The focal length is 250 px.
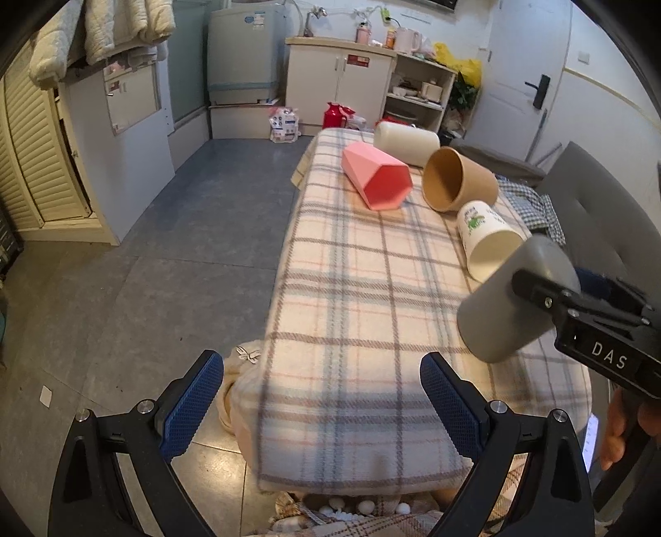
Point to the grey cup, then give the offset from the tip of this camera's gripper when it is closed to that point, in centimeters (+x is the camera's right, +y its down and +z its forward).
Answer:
(507,306), offset (13.5, -1.8, 1.6)

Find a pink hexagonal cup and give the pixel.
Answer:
(375,177)

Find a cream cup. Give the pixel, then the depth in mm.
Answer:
(406, 138), 350 mm

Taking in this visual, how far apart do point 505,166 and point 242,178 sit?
4.420ft

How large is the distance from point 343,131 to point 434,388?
0.529 m

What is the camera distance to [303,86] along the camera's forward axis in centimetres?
141.5

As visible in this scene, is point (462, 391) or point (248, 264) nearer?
point (462, 391)

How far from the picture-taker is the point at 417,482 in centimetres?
12.3

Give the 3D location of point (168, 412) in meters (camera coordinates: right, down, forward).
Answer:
(-0.049, 0.041, 0.063)

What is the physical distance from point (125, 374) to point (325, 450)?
2.502ft

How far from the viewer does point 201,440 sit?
0.509 m

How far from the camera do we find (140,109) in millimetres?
764

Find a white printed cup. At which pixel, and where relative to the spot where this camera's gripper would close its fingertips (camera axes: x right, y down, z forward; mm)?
[488, 239], offset (164, -77, 78)

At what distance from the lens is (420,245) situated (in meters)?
0.266

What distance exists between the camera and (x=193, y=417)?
2.97 inches

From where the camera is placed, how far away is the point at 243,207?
3.622 feet

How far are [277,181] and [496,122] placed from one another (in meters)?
1.648

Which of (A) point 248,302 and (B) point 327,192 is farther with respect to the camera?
(A) point 248,302

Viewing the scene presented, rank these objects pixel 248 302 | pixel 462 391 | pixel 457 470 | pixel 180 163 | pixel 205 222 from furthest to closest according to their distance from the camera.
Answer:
pixel 180 163
pixel 205 222
pixel 248 302
pixel 457 470
pixel 462 391

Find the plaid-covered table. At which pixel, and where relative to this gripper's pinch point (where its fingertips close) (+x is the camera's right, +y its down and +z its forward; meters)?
(362, 297), offset (0.036, -0.022, 0.083)

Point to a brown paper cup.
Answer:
[459, 181]

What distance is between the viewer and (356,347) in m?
0.184

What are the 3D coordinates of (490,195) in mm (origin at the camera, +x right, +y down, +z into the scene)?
(235, -120, 279)
